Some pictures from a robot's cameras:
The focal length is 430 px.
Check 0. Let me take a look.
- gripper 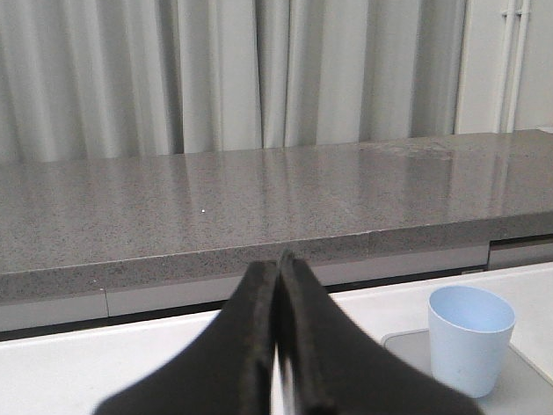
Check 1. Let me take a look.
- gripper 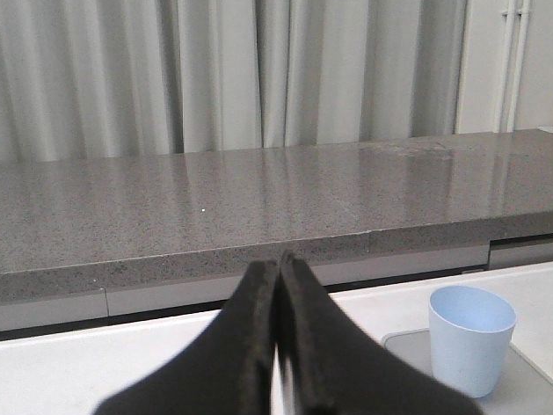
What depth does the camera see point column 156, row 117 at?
110.7cm
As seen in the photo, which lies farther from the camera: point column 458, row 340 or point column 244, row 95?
point column 244, row 95
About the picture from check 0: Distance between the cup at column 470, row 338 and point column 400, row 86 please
98.6cm
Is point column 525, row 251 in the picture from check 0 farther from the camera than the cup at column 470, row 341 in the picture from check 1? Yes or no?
yes
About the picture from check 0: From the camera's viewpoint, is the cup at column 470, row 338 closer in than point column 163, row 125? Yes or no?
yes
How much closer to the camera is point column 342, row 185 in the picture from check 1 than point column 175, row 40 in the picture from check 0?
22.7cm
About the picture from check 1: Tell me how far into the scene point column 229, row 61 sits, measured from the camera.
108.3cm
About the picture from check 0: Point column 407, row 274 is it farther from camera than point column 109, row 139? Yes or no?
no
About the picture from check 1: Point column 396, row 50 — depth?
120.3cm
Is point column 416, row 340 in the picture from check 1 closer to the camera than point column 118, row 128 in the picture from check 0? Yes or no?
yes
